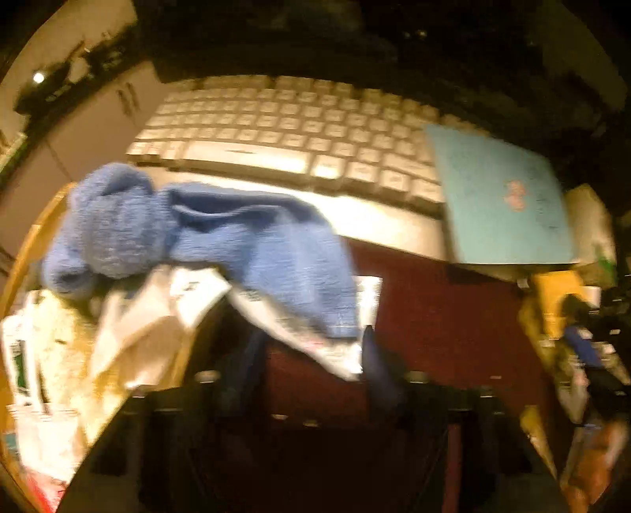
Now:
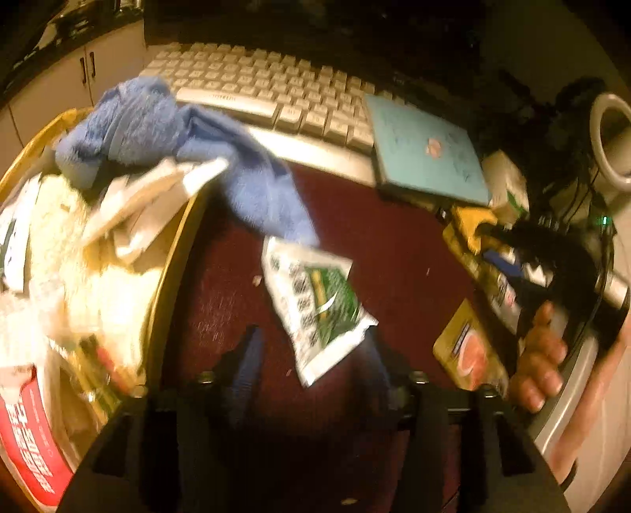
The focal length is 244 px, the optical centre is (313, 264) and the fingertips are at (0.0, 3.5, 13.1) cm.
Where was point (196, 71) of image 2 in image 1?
[209, 116]
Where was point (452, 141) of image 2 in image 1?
[533, 180]
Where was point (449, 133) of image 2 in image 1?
[531, 169]
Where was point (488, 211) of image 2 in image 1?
[573, 274]
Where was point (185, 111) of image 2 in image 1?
[165, 200]
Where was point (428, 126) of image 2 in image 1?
[506, 162]
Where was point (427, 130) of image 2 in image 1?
[504, 168]
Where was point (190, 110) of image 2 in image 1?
[171, 196]
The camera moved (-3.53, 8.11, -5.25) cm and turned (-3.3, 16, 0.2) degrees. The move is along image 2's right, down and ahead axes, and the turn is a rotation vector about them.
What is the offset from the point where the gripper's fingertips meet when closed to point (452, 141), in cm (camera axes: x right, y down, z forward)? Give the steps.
In image 1: (533, 180)
Lens distortion: too large to triangulate
Depth by eye: about 21.8 cm
Right of the camera: about 15.8 cm
Down from the camera: about -13.9 cm
From the fingertips = (right, down, depth) - fingertips = (15.8, -13.9, 21.8) - (0.0, 3.5, 13.1) = (15.8, -17.4, 8.7) cm
Is that point where the fingertips would close? no
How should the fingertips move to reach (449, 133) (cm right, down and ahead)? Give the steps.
In image 1: (531, 169)
Lens distortion: too large to triangulate
Depth by eye: about 22.0 cm
Right of the camera: about 15.8 cm
Down from the camera: about -15.1 cm
From the fingertips = (right, down, depth) - fingertips = (15.8, -15.1, 22.0) - (0.0, 3.5, 13.1) = (15.8, -18.6, 8.9) cm
Is that point where the fingertips would close? no
